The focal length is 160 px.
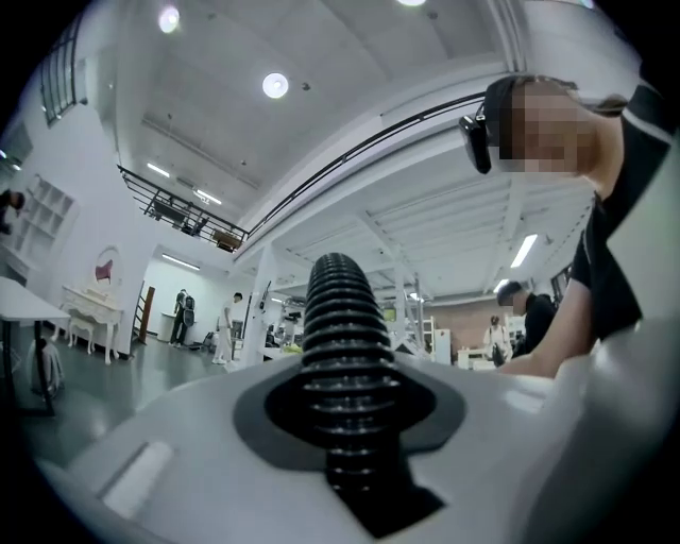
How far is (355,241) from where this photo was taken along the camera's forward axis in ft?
9.468

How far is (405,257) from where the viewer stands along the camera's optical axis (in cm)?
323.4

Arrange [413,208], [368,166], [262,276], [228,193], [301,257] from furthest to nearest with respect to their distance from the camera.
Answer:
[228,193] > [301,257] > [262,276] > [413,208] > [368,166]

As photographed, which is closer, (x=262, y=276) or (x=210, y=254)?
(x=262, y=276)

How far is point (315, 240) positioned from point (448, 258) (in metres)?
2.790

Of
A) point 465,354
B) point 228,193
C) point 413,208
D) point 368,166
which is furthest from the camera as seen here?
point 228,193

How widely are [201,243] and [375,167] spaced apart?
487.5 centimetres

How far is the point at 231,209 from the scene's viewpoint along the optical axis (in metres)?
6.885

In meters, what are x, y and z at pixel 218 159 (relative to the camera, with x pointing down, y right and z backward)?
(-4.223, -4.701, -4.346)

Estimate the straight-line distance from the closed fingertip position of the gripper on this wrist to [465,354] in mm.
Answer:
6621

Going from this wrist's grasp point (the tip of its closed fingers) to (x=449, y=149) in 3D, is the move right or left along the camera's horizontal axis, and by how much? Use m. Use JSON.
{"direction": "right", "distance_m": 0.845}

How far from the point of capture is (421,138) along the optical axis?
1133 mm

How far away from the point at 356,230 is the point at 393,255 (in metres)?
0.814

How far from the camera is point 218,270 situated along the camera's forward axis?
4799 millimetres

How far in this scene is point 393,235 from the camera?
2589mm

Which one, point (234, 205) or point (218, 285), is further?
point (234, 205)

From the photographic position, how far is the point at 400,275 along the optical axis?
109.1 cm

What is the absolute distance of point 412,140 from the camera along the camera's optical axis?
3.845 feet

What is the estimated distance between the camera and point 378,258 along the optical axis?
3.371 meters

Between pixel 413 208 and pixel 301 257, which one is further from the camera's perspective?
pixel 301 257

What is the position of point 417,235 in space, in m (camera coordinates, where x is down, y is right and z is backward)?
(-0.616, 1.214, -2.493)

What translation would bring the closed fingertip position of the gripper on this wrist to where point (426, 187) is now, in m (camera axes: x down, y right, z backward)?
(-1.044, 0.954, -1.511)

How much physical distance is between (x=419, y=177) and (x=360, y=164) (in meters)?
0.620

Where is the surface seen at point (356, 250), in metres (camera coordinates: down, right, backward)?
(-0.443, 0.252, -3.172)

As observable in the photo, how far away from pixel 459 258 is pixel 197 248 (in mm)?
6677

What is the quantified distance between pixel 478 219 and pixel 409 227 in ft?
3.509

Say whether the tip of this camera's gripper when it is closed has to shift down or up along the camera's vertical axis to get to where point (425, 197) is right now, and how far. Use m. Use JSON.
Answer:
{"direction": "up", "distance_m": 0.985}
